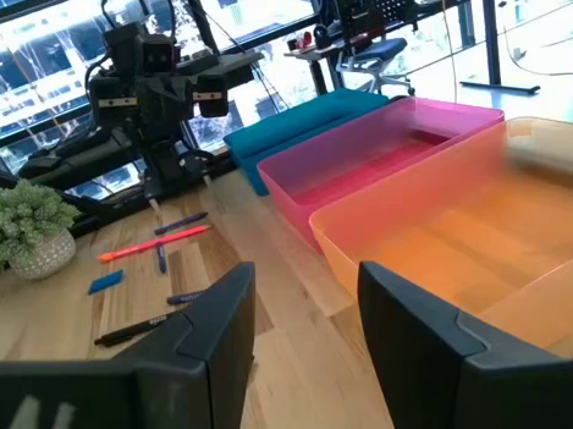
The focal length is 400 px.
How much does the wrist need to advance for the fingertips to be even with the orange bin at [512, 223]? Report lengths in cm.
Answer:
around 25 centimeters
left/right distance from the fingertips to the orange bin at [512, 223]
Report lengths in cm.
Answer:
right: 21 centimeters
